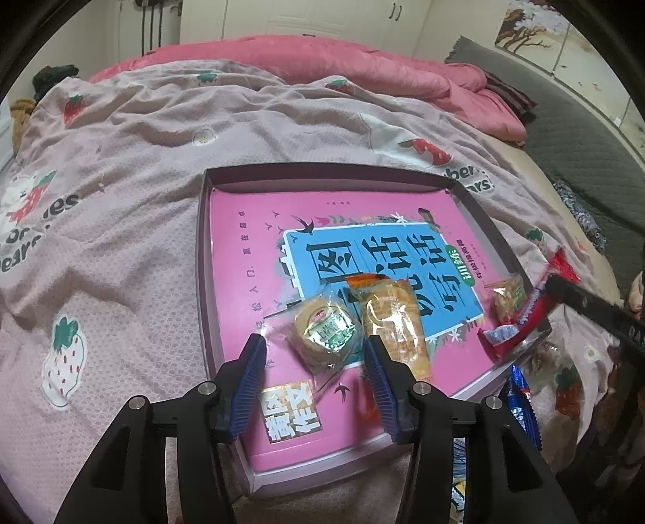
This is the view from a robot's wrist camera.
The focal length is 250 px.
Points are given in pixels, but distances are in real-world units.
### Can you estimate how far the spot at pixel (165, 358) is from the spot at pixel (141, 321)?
~3.3 cm.

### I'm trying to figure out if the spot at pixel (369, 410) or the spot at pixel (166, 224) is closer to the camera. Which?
The spot at pixel (369, 410).

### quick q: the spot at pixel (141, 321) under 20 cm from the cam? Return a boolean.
True

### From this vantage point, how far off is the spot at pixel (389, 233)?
~22.4 cm.

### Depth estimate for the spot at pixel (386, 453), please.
~10.2 cm.

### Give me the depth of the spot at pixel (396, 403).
~7.2 cm.

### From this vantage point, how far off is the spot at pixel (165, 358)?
~12.4 cm.

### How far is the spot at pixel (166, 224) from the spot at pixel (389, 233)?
~19.6 cm.

